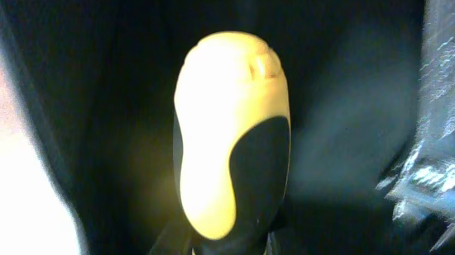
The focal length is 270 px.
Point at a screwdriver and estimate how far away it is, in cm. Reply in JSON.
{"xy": [232, 116], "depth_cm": 6.0}
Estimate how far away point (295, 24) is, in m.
0.114
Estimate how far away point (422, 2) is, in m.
0.102
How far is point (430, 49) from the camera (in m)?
0.103
